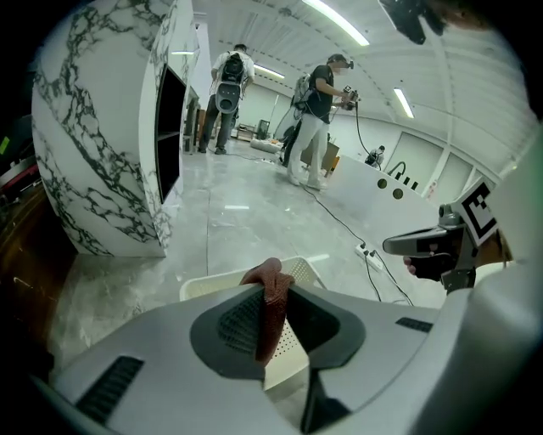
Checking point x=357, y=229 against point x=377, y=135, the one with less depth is point x=357, y=229.
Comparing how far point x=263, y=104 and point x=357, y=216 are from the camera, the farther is point x=263, y=104.
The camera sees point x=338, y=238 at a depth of 2.8 feet.
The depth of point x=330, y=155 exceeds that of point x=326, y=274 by 6.6 feet.
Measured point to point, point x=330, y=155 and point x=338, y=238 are 8.0 feet apart.
